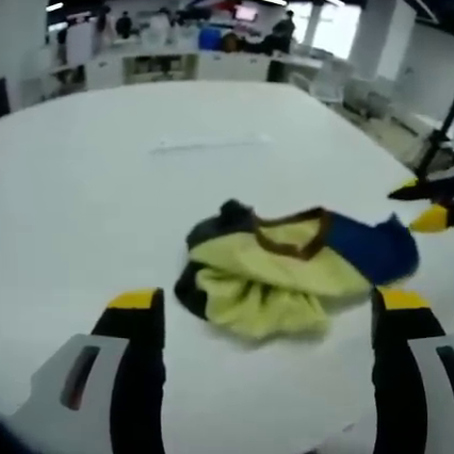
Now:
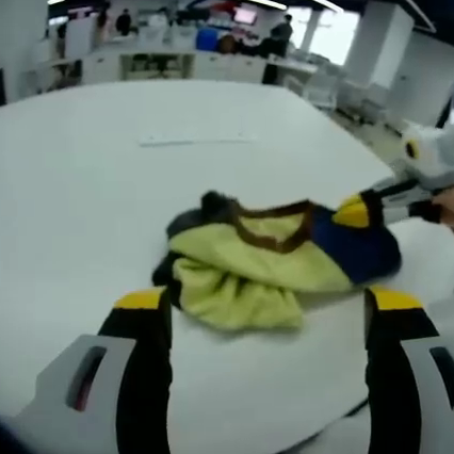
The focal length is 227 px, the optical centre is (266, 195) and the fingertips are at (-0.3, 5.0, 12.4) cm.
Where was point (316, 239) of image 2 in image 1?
[333, 244]
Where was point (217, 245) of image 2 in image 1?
[240, 254]
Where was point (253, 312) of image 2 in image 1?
[279, 319]
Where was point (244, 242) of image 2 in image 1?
[266, 250]
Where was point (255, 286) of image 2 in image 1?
[280, 293]
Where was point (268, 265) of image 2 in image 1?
[291, 272]
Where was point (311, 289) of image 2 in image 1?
[335, 293]
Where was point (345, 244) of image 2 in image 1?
[363, 248]
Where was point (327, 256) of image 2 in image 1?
[345, 260]
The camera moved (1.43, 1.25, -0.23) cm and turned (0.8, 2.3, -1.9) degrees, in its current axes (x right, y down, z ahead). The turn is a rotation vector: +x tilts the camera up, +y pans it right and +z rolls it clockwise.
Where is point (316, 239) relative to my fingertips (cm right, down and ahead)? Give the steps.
In image 1: (333, 244)
Lens distortion: too large to triangulate
Depth ≈ 28.6 cm
Right of the camera ≈ 6.5 cm
Down from the camera ≈ 5.7 cm
From the fingertips = (right, down, depth) - fingertips = (6.5, 5.7, 28.6) - (-0.3, 5.0, 12.4) = (6.8, 0.7, 16.2) cm
Would closing now pinch that exact spot? no
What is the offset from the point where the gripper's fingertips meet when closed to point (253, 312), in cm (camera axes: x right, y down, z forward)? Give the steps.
In image 1: (279, 319)
Lens distortion: too large to triangulate
Depth ≈ 21.9 cm
Right of the camera ≈ -1.4 cm
Down from the camera ≈ 12.6 cm
From the fingertips = (right, down, depth) - fingertips = (-1.4, 12.6, 21.9) - (-0.3, 5.0, 12.4) = (-1.1, 7.6, 9.5) cm
Would closing now pinch that exact spot? no
